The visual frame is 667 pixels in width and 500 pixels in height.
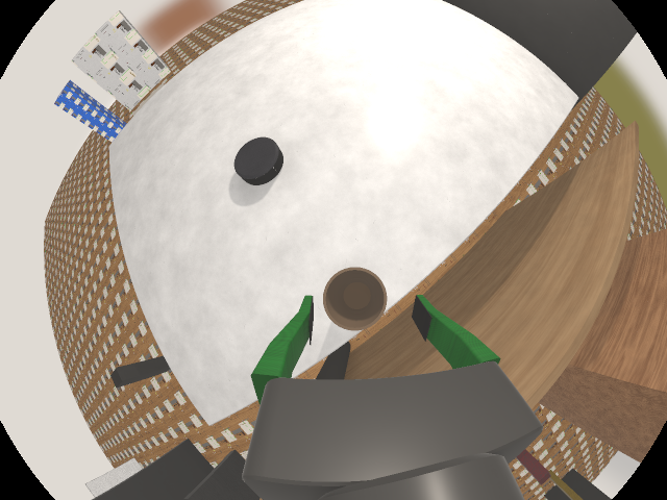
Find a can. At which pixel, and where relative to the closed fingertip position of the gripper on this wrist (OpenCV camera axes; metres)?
[258,160], offset (-0.146, -0.190, 0.187)

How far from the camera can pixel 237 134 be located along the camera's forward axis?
41.3 centimetres

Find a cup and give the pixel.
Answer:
(354, 298)

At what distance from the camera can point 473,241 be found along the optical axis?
1156mm

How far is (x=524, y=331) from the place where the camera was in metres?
0.269

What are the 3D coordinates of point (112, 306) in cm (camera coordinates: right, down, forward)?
(-205.2, 52.6, 141.6)

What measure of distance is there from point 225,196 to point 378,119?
317mm

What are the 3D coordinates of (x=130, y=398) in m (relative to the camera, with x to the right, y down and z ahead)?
(-1.887, 1.382, 1.254)

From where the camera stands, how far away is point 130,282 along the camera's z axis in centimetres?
141.3

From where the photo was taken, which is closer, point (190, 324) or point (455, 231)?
point (455, 231)

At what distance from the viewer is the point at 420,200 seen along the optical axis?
345 millimetres

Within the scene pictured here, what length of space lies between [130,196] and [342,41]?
0.690 meters

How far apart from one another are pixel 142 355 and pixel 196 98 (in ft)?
6.308

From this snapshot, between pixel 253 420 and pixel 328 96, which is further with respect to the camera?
pixel 253 420

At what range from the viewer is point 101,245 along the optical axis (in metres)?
1.555

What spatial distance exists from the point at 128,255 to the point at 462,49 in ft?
3.321

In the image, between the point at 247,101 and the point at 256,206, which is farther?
the point at 247,101

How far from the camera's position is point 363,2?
18.90 inches

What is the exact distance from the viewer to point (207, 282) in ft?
1.204
